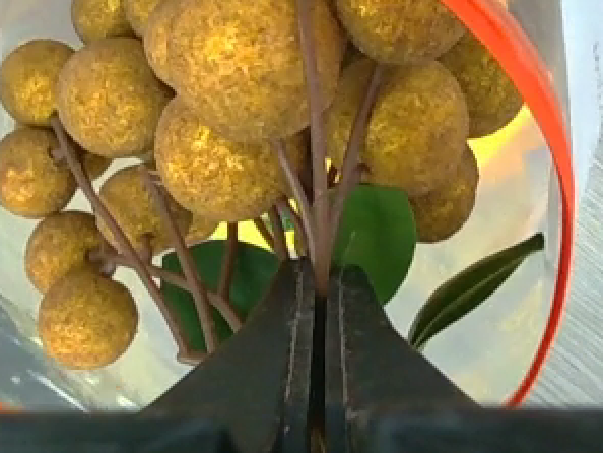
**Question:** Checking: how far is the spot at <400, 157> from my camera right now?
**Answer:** 13.5 centimeters

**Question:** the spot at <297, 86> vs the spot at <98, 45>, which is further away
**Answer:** the spot at <98, 45>

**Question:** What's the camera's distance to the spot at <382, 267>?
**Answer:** 14.9 centimeters

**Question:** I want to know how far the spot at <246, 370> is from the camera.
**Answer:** 9.4 centimeters

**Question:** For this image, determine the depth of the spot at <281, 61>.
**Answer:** 11.9 centimeters

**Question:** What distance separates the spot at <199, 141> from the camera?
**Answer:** 13.5 centimeters

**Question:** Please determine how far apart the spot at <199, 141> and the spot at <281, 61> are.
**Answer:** 2.4 centimeters

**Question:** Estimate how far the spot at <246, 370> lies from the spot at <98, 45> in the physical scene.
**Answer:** 8.7 centimeters

